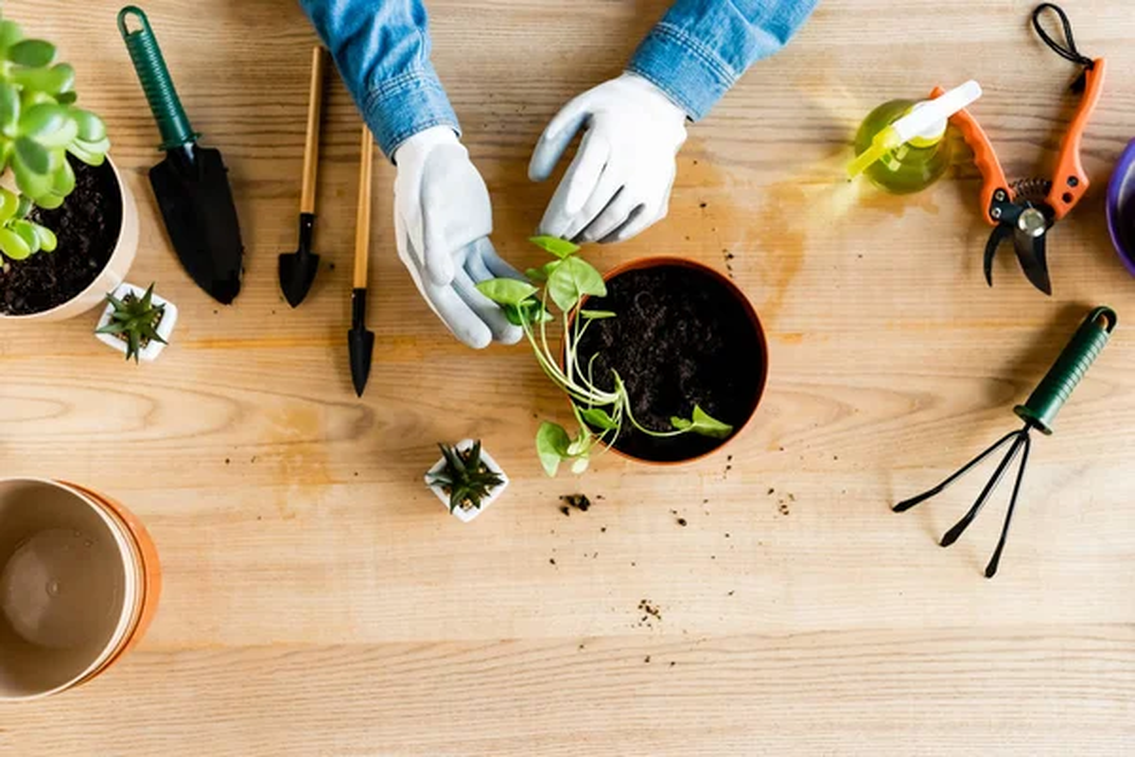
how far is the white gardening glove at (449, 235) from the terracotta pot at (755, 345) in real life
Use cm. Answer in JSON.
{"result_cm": 25.4}
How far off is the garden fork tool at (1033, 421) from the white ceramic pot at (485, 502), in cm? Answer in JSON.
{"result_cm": 43.8}
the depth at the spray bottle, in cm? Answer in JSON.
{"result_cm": 98.5}
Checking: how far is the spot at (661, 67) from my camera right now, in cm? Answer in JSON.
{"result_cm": 100.5}
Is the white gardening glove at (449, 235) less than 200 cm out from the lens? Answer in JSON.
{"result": true}
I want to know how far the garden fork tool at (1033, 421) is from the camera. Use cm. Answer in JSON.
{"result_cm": 99.1}
